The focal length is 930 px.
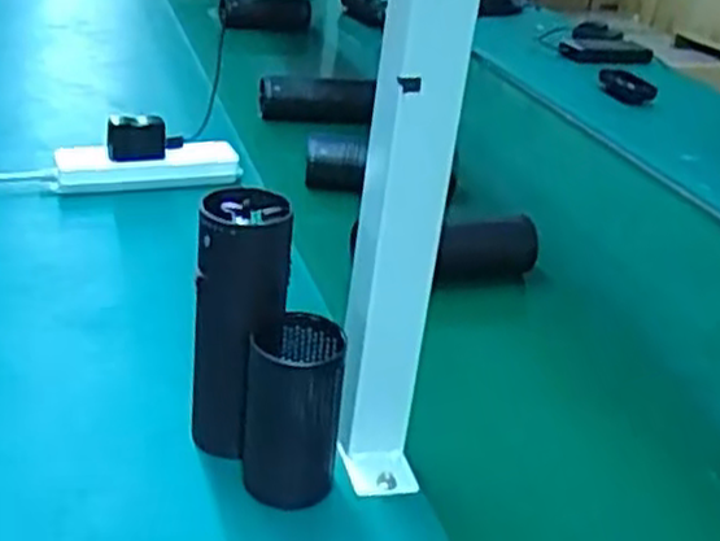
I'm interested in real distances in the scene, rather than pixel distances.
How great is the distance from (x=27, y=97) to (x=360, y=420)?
0.762 m

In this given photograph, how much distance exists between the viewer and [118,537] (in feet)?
1.690

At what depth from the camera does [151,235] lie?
2.719 ft

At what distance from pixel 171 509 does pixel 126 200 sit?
1.425ft

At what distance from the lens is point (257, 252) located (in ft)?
1.699

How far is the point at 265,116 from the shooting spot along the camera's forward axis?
3.916 feet

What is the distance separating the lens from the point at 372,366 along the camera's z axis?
57.8cm

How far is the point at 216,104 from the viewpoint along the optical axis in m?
1.106

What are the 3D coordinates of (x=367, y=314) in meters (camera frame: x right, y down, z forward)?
(0.004, 0.026, 0.562)

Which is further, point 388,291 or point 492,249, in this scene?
point 492,249

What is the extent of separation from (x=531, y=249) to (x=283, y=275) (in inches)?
15.50

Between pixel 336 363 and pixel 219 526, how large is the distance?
0.370 ft

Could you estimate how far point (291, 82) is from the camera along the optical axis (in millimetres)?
1180

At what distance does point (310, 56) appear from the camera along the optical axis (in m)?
1.660

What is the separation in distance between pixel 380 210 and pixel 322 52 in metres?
1.190

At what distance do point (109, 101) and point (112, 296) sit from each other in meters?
0.524

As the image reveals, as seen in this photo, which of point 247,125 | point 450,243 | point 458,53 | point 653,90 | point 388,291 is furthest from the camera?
point 653,90

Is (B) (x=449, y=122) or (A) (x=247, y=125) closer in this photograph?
(B) (x=449, y=122)

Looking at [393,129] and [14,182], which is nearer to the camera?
[393,129]

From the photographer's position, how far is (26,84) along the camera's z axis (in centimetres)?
115.9

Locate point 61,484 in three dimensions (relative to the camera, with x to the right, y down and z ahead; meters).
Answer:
(-0.176, 0.126, 0.548)

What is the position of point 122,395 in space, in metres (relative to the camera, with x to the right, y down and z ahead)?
(-0.160, 0.083, 0.624)

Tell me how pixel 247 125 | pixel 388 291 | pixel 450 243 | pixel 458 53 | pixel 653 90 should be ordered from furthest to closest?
pixel 653 90 → pixel 247 125 → pixel 450 243 → pixel 388 291 → pixel 458 53
